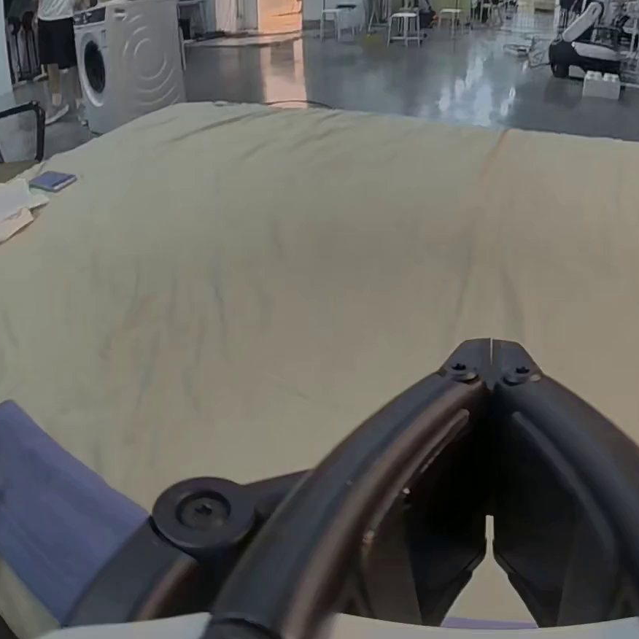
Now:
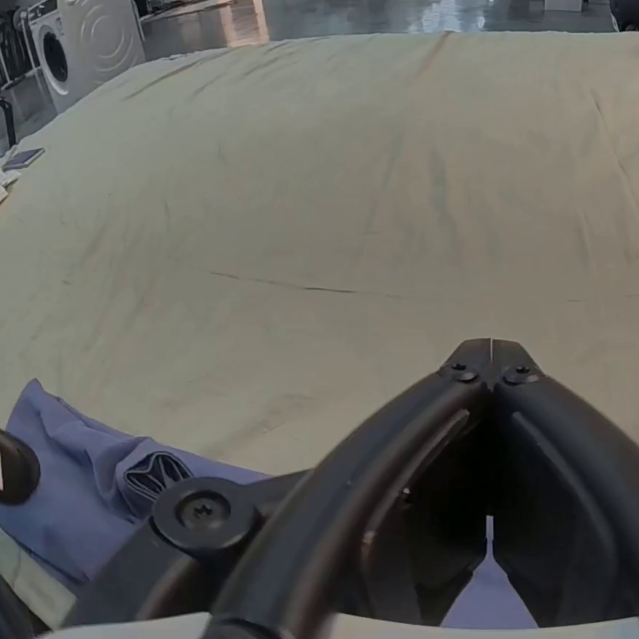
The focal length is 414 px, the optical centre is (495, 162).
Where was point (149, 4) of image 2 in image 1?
[193, 30]
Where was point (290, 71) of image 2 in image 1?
[345, 150]
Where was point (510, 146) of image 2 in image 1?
[581, 277]
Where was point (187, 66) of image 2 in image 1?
[235, 118]
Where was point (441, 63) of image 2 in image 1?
[502, 165]
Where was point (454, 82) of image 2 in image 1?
[518, 192]
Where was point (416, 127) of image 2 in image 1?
[485, 243]
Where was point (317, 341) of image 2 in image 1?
hidden
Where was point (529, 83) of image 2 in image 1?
[592, 201]
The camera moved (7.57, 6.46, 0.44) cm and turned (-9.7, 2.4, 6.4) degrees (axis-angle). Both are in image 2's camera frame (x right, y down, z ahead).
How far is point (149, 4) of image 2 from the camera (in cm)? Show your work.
In image 1: (193, 30)
Lens distortion: too large to triangulate
Depth ≈ 486.0 cm
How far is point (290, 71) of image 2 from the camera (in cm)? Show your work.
In image 1: (345, 150)
Lens distortion: too large to triangulate
Depth ≈ 76.5 cm
